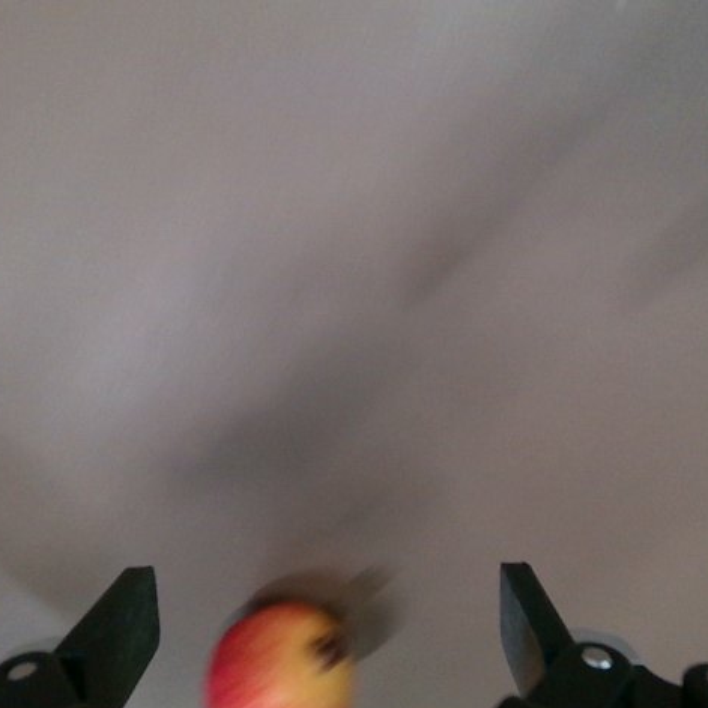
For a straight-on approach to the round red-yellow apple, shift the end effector 31 millimetres left and 107 millimetres down.
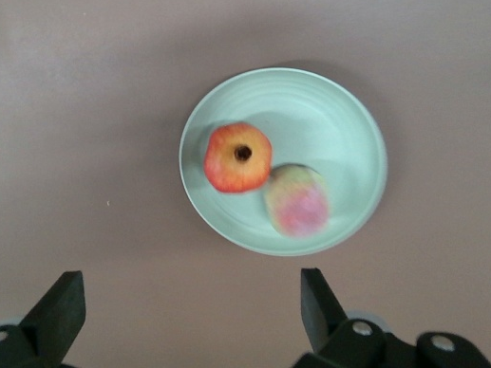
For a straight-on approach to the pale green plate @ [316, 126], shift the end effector 122 millimetres right and 49 millimetres up.
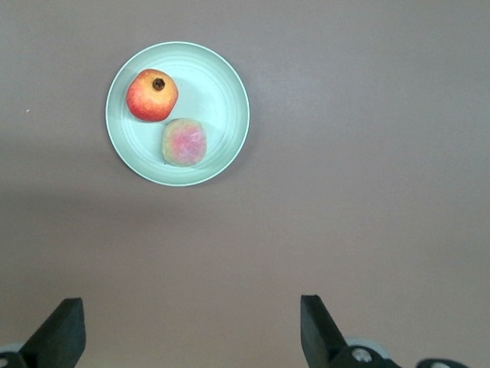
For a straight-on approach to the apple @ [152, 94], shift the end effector 74 millimetres left and 122 millimetres up.
